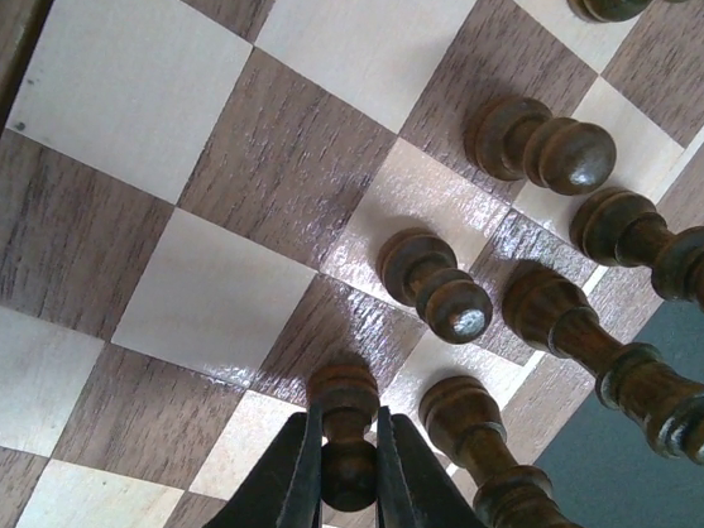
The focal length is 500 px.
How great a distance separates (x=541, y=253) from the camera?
0.11 metres

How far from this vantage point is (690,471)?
0.647ft

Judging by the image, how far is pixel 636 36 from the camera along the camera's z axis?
3.80 inches

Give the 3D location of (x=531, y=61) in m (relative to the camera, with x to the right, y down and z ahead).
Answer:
(0.034, -0.038, 0.093)

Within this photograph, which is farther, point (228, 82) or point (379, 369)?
point (379, 369)

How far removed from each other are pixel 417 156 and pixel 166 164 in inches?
1.81

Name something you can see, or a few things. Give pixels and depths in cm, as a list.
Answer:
- dark pawn (344, 392): 10.2 cm

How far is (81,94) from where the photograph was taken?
7.8 cm

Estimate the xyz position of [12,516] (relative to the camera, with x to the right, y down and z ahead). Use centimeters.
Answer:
(-7.3, 5.4, 10.5)

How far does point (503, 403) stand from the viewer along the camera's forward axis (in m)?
0.13

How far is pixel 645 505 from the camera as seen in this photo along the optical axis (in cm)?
19.9

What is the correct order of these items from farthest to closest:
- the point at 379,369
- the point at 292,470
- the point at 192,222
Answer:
1. the point at 379,369
2. the point at 192,222
3. the point at 292,470

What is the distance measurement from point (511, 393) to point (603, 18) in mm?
85

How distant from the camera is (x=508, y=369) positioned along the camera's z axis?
0.12 meters

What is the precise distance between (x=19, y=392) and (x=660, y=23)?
0.14 meters

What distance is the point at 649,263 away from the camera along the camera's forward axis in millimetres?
96

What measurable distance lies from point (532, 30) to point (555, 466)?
150 mm

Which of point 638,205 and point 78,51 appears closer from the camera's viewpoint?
point 78,51
